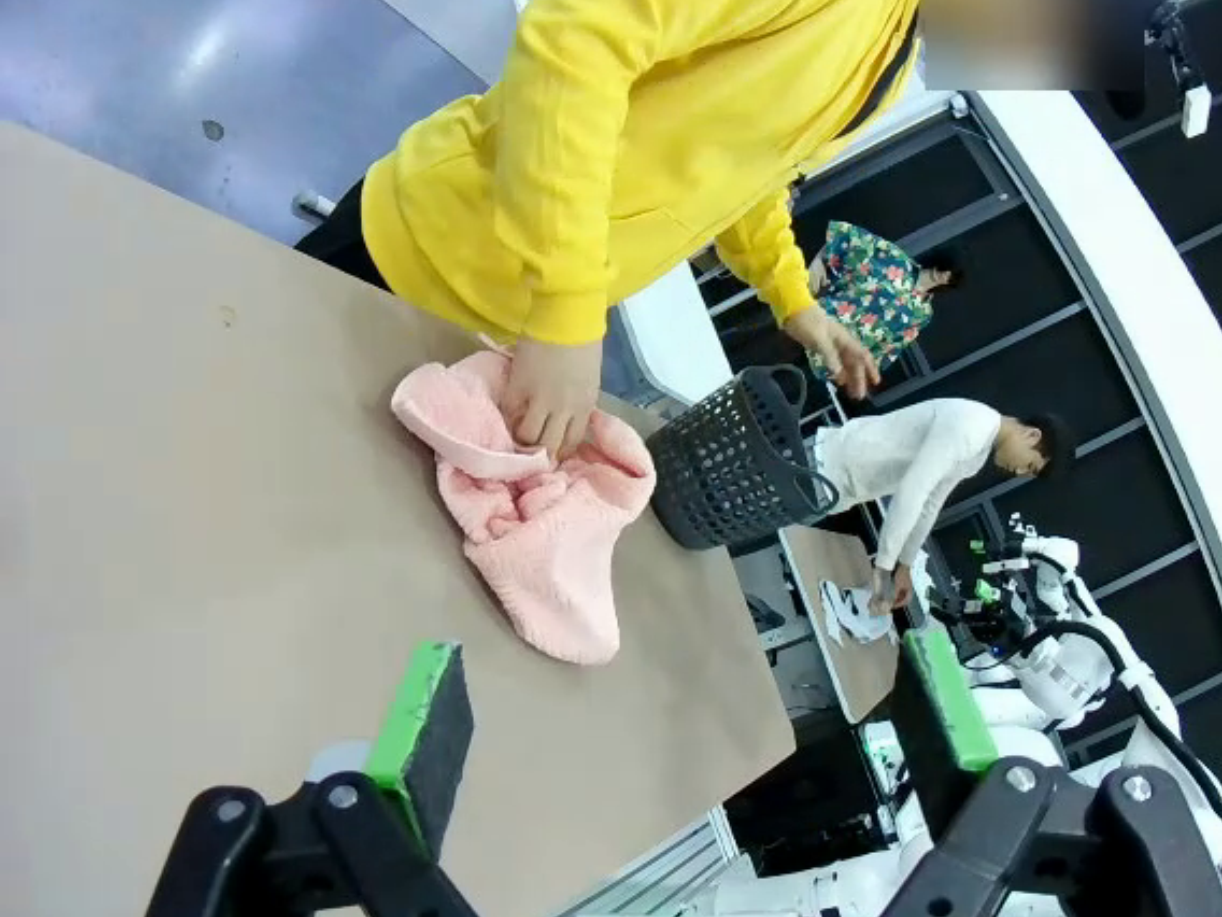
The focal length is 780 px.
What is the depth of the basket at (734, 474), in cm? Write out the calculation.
Real size ≈ 21.7 cm
Opposite edges: (715, 393), (756, 538)
Size in the image = sqrt((756 - 715)^2 + (538 - 393)^2) = 151 px
Distance from the camera = focal length * real size / size in the image = 780 * 21.7 / 151 = 112.1 cm
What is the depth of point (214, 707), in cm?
38.4
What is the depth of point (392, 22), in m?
2.948
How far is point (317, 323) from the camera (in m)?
0.619
